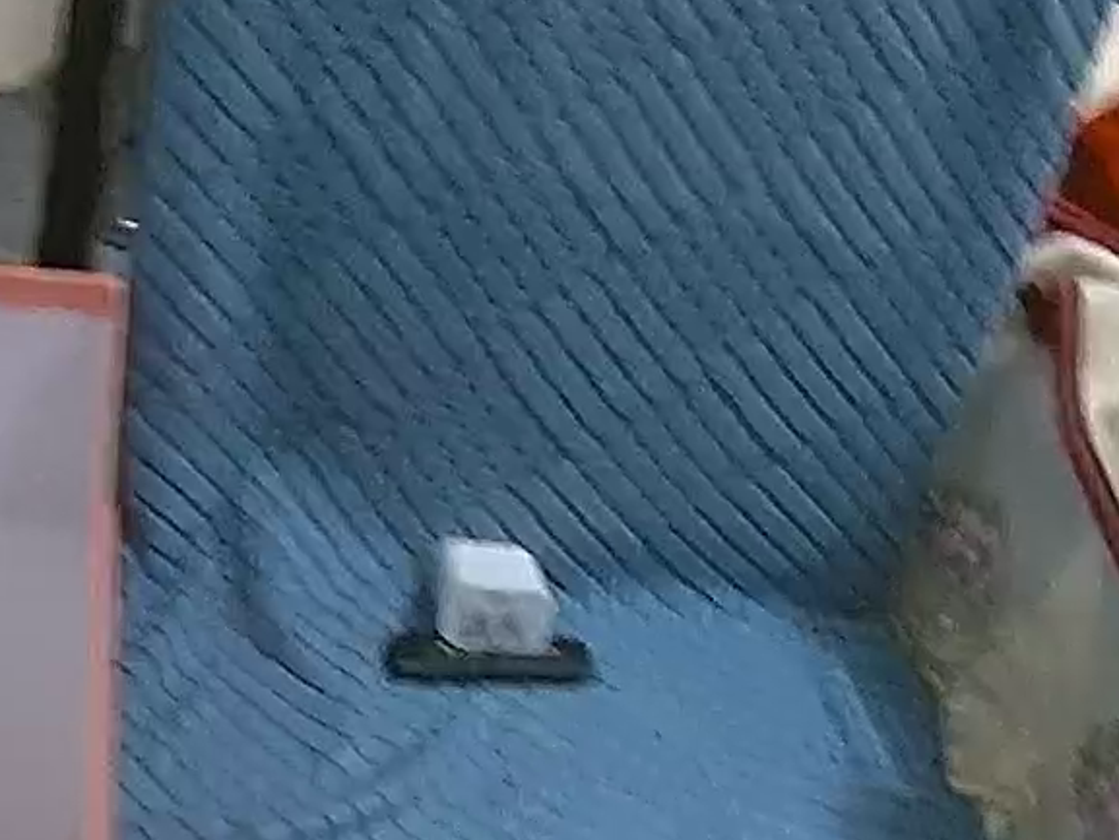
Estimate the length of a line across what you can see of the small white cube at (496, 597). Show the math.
Physical span ≈ 4.7 cm
Endpoints: (435, 597), (553, 597)
Apparent span = 553 - 435 = 118 px
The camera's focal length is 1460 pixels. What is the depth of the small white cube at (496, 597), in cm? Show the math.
Distance from the camera = focal length × physical span / apparent span = 1460 × 4.7 / 118 = 58.2 cm
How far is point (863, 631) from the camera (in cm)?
67.1
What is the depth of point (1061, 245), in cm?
62.1
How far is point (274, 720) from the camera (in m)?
0.53
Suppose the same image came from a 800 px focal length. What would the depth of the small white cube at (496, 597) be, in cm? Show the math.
Distance from the camera = focal length × physical span / apparent span = 800 × 4.7 / 118 = 31.9 cm
